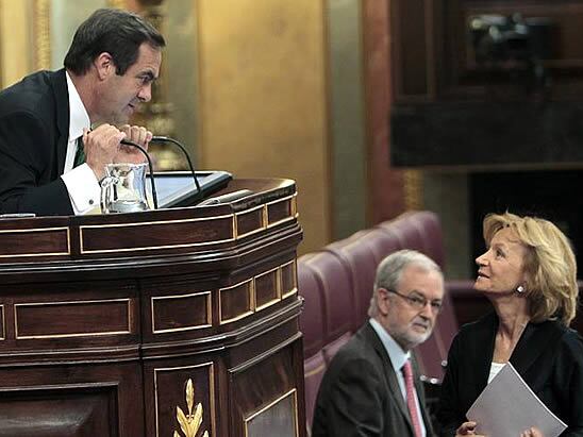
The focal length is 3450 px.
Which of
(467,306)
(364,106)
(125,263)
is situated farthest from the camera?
(364,106)

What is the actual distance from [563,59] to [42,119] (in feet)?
34.9

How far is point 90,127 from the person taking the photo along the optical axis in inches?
279

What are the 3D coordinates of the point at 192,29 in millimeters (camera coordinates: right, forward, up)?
(-544, 18857, 1036)

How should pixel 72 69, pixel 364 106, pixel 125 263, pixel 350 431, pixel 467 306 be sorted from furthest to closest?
pixel 364 106 → pixel 467 306 → pixel 350 431 → pixel 72 69 → pixel 125 263

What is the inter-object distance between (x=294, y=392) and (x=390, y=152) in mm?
10347

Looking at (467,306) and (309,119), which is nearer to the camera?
(467,306)

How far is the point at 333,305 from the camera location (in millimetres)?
10798

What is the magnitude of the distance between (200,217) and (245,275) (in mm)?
325

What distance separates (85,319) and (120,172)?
51 cm

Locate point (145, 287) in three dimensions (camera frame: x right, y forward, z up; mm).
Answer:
(-255, 6010, -121)

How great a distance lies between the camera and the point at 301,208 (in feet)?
62.6

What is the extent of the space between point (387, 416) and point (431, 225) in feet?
20.4

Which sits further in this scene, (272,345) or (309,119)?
(309,119)

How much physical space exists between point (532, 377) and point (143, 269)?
86.6 inches

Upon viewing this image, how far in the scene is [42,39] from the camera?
17.7m

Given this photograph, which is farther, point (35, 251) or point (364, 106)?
point (364, 106)

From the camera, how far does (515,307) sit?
26.9 ft

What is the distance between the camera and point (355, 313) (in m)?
11.5

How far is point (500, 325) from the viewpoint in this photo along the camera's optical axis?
827 centimetres

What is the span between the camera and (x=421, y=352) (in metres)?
13.2

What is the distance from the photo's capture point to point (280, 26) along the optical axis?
1895 cm

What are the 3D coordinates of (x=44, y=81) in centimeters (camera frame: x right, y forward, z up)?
(-51, 707, 28)
